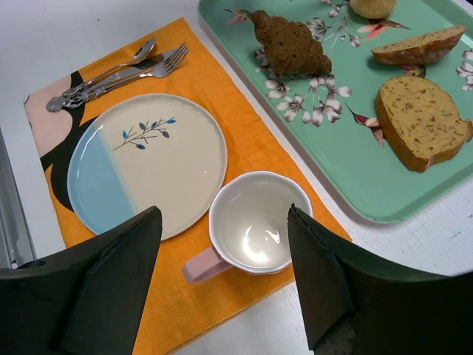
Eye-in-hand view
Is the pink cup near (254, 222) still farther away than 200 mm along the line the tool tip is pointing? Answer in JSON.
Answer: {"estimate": false}
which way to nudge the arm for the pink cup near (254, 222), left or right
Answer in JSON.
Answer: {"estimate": "right"}
